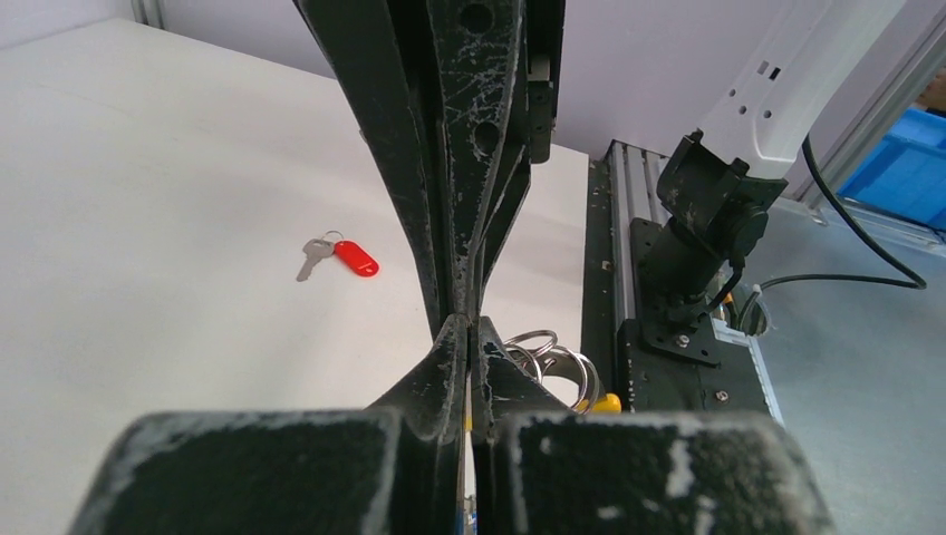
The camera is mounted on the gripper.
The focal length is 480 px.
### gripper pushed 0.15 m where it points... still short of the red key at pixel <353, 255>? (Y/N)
Y

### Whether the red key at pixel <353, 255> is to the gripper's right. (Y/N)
N

